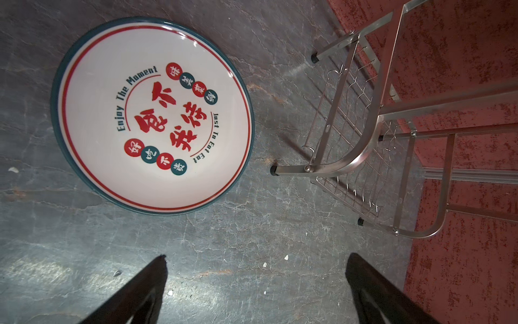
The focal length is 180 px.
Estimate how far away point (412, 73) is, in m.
0.463
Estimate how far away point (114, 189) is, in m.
0.175
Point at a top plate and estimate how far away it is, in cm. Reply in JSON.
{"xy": [152, 112], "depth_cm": 20.5}
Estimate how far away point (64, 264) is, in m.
0.173
